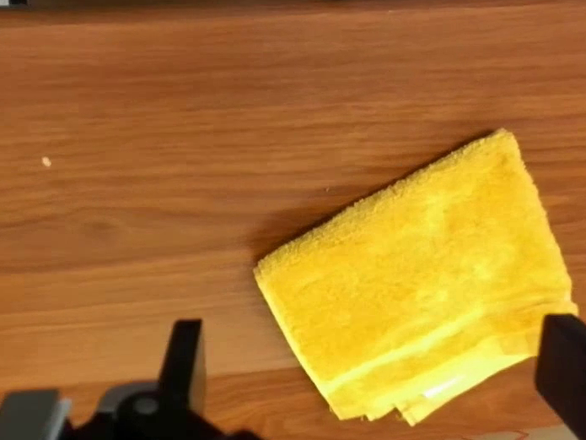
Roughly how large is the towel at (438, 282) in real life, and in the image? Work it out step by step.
Physical size ≈ 18.7 cm
Edge pixels: (300, 362), (547, 219)
Size in the image = √((547 − 300)² + (362 − 219)²) = 285 px
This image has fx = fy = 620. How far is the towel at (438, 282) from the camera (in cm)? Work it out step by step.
Depth = focal length × physical size / size in the image = 620 × 18.7 / 285 = 40.7 cm
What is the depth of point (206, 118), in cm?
35.5
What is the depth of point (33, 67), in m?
0.329
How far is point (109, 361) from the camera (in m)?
0.436
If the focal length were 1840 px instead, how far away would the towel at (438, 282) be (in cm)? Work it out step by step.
Depth = focal length × physical size / size in the image = 1840 × 18.7 / 285 = 120.7 cm
